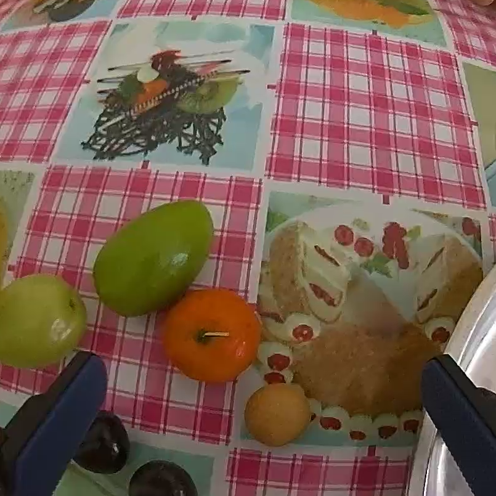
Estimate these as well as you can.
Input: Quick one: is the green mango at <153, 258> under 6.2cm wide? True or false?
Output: True
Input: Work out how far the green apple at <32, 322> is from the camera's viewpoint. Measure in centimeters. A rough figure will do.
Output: 13cm
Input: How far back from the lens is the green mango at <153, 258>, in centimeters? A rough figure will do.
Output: 14cm
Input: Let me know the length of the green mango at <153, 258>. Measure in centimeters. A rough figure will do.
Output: 5cm
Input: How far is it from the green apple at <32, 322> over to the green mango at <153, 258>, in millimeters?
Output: 56mm
